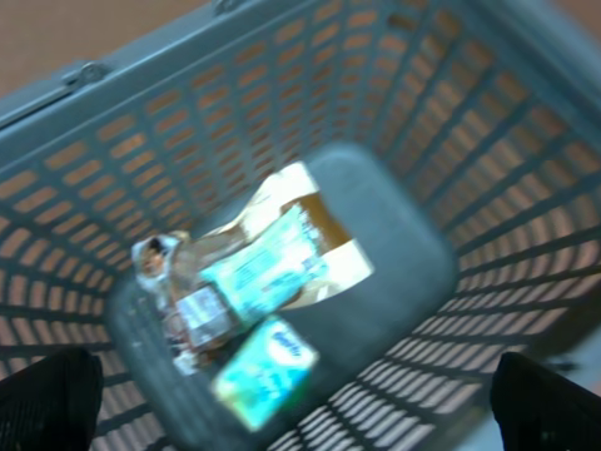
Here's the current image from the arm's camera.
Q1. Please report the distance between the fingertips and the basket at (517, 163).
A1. 301mm

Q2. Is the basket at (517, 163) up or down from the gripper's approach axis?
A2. down

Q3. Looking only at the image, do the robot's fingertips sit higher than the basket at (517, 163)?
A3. no

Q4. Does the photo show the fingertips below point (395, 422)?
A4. no

